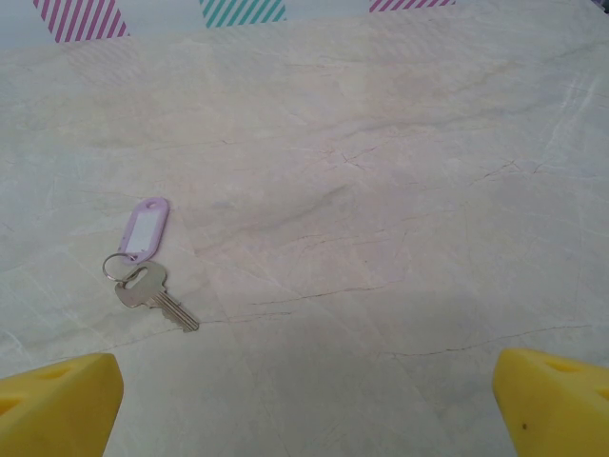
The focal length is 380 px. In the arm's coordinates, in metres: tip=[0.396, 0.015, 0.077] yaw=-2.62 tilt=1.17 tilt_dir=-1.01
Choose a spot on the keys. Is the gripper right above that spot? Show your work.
Keys: at (152, 290)
Going straight down, the gripper lands at: (318, 432)
Offset right in the picture: about -0.083 m
Offset up in the picture: about 0.066 m
Picture right, in the arm's axes = (cos(yaw), sin(yaw)) = (cos(-2.62), sin(-2.62)) = (-0.867, -0.498)
Picture up, in the arm's axes = (-sin(yaw), cos(yaw)) = (0.498, -0.867)
Move = offset right * picture right + offset up * picture up = -0.083 * (-0.867, -0.498) + 0.066 * (0.498, -0.867) = (0.105, -0.016) m
Goal = tip + move = (0.396, 0.015) + (0.105, -0.016) = (0.501, -0.001) m
Length of the move = sqrt(0.105^2 + (-0.016)^2) = 0.106 m
Lined up (within 0.02 m)? 0.106 >= 0.02, so no
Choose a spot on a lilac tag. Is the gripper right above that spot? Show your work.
Lilac tag: at (145, 228)
Going straight down, the gripper lands at: (318, 432)
Offset right in the picture: about -0.098 m
Offset up in the picture: about 0.107 m
Picture right, in the arm's axes = (cos(yaw), sin(yaw)) = (cos(-2.62), sin(-2.62)) = (-0.867, -0.498)
Picture up, in the arm's axes = (-sin(yaw), cos(yaw)) = (0.498, -0.867)
Move = offset right * picture right + offset up * picture up = -0.098 * (-0.867, -0.498) + 0.107 * (0.498, -0.867) = (0.138, -0.044) m
Goal = tip + move = (0.396, 0.015) + (0.138, -0.044) = (0.534, -0.029) m
Length of the move = sqrt(0.138^2 + (-0.044)^2) = 0.145 m
Lined up (within 0.02 m)? 0.145 >= 0.02, so no
